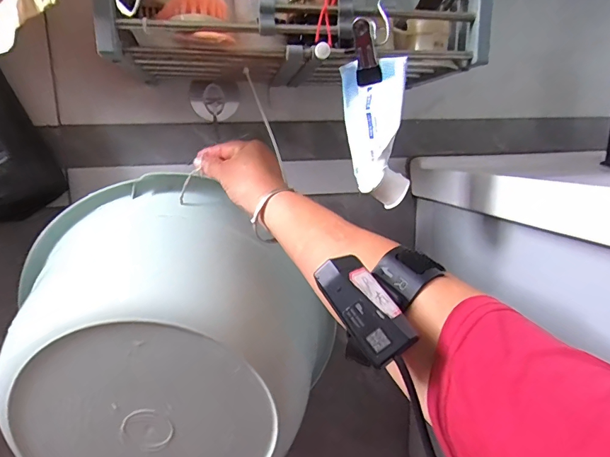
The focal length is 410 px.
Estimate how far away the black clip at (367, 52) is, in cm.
35.6
